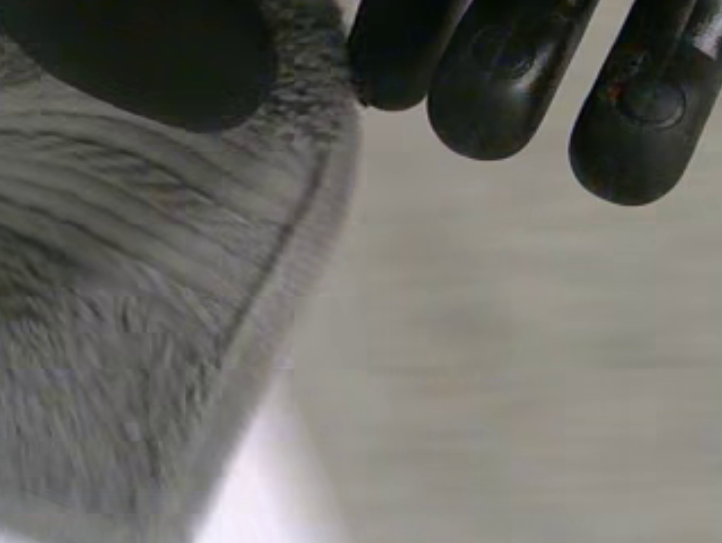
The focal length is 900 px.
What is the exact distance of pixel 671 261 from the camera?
1.798 feet

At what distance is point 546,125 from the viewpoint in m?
0.55

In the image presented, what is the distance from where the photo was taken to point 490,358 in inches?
23.37

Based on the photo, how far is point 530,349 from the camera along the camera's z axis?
23.01 inches

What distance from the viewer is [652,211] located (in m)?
0.55

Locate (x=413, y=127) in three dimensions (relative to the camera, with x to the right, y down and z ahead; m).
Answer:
(0.034, -0.094, 0.577)

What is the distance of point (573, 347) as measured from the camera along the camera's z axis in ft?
1.89

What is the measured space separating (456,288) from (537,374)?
0.08m

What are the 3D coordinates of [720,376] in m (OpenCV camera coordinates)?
(0.220, 0.063, 0.554)

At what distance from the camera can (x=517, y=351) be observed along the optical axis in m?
0.59

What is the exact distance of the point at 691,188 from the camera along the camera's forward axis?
0.54 metres

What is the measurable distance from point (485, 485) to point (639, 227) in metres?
0.20

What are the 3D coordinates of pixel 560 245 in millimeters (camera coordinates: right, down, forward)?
(126, -17, 565)

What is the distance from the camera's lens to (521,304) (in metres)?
0.58

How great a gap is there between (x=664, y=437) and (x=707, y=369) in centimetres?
5.2
